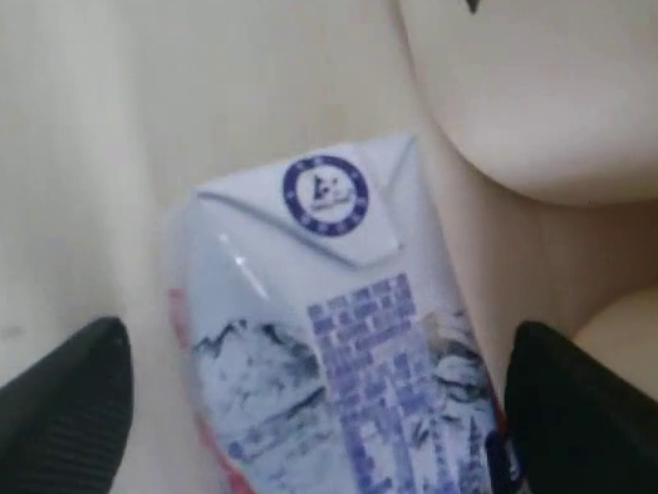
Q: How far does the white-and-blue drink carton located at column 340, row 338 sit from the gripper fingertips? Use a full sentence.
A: The separation between the fingertips and the white-and-blue drink carton located at column 340, row 338 measures 3.3 centimetres.
